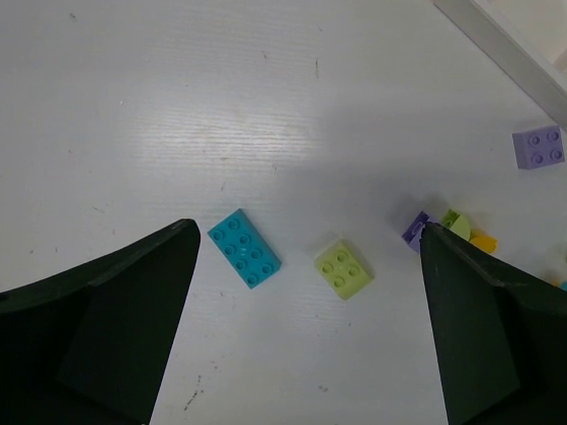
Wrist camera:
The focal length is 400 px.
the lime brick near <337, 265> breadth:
0.031 m
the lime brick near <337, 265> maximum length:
0.046 m
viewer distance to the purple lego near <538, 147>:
0.329 m
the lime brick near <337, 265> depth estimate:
0.342 m
